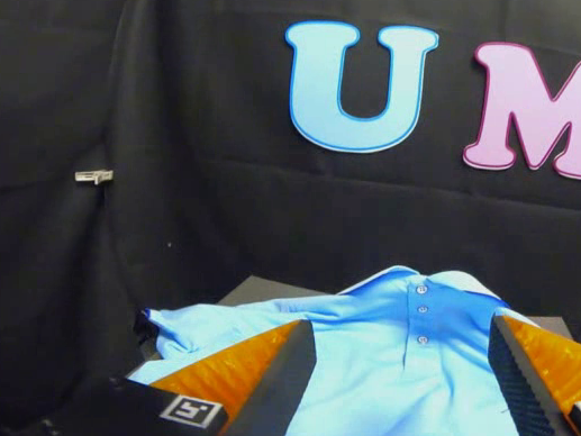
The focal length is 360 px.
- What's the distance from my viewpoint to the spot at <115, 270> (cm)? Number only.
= 88.8
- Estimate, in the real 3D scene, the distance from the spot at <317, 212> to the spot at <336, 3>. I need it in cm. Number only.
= 51.4
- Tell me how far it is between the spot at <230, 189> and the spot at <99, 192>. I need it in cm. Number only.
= 34.1
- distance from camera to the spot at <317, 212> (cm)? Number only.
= 79.3
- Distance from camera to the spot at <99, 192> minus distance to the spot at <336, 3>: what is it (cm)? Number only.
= 17.5
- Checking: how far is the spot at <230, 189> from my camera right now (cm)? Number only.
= 83.4
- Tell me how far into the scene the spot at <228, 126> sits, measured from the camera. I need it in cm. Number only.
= 77.4
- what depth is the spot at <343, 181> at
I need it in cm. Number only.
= 75.1
